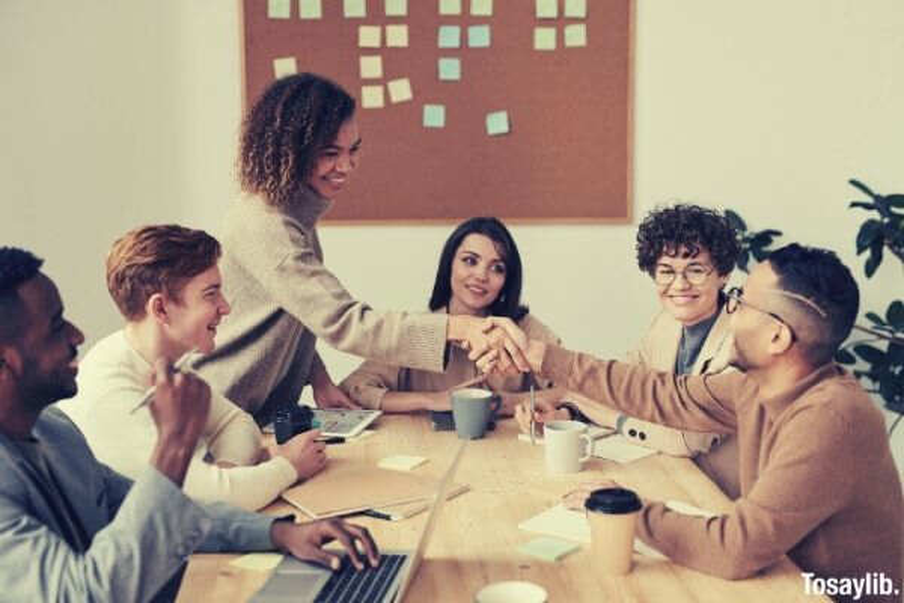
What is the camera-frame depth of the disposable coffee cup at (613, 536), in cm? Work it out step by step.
Edge pixels: (622, 487), (608, 571)
Real span across the line of sight ~ 12.6 cm
Span in pixels = sqrt((622 - 608)**2 + (571 - 487)**2) = 85 px
Focal length ~ 900 px
Distance from the camera = focal length * real span / span in pixels = 900 * 12.6 / 85 = 133.4 cm
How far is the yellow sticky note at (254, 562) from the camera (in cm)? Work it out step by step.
Edge pixels: (232, 561), (280, 561)
Real span across the line of sight ~ 7.6 cm
Span in pixels = 280 - 232 = 48 px
Distance from the camera = focal length * real span / span in pixels = 900 * 7.6 / 48 = 142.5 cm
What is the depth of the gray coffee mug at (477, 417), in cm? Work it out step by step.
Edge pixels: (474, 387), (474, 440)
Real span across the line of sight ~ 12.2 cm
Span in pixels = 440 - 387 = 53 px
Distance from the camera = focal length * real span / span in pixels = 900 * 12.2 / 53 = 207.2 cm
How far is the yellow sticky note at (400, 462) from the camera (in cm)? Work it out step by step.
Edge pixels: (380, 460), (423, 464)
Real span across the line of sight ~ 9.2 cm
Span in pixels = sqrt((423 - 380)**2 + (464 - 460)**2) = 43 px
Distance from the camera = focal length * real span / span in pixels = 900 * 9.2 / 43 = 192.6 cm
